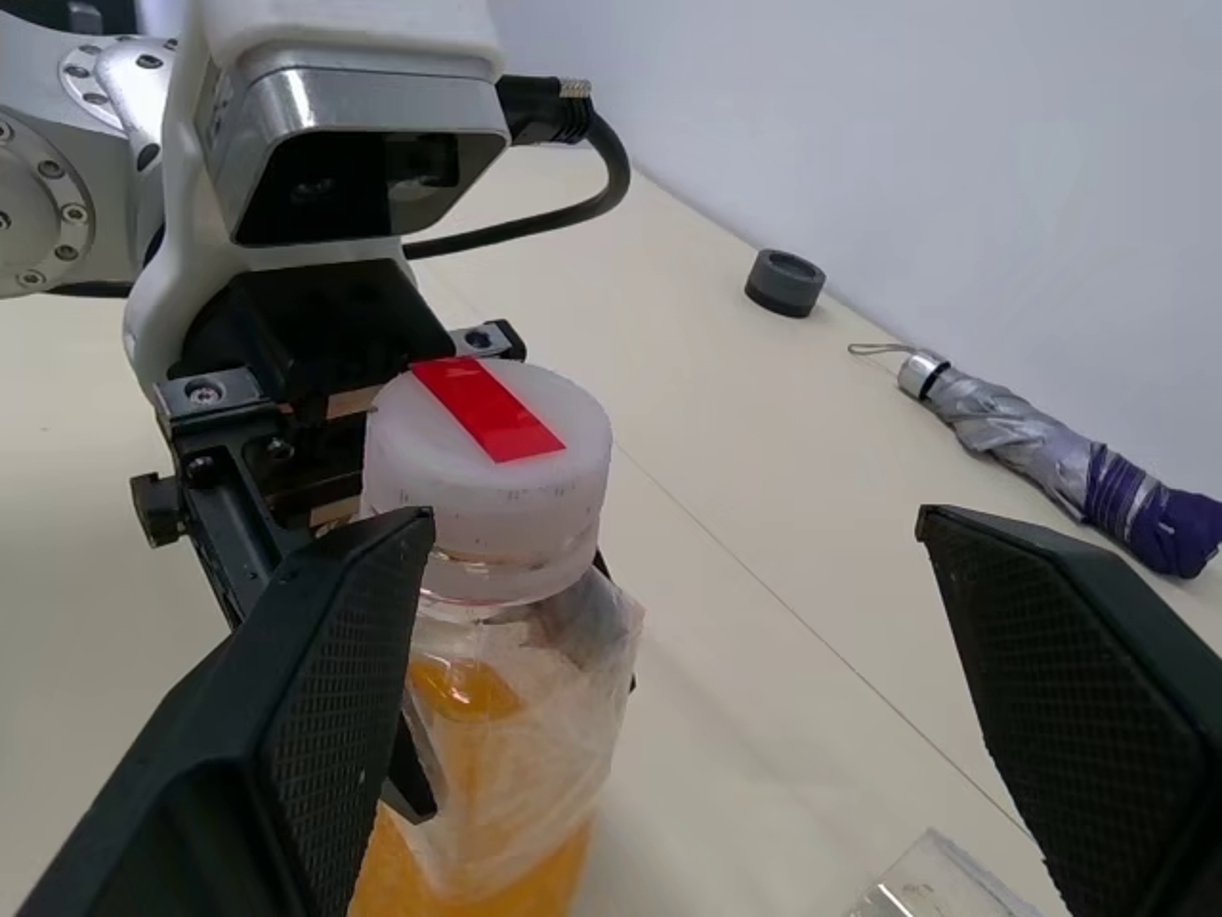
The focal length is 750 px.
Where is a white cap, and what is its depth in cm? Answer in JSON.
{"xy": [516, 520], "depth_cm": 12.1}
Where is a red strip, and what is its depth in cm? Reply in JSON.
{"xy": [499, 421], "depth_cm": 12.9}
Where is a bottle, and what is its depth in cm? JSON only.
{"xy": [524, 640], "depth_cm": 13.4}
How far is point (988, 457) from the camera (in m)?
0.552
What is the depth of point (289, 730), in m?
0.061
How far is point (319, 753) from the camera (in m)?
0.066
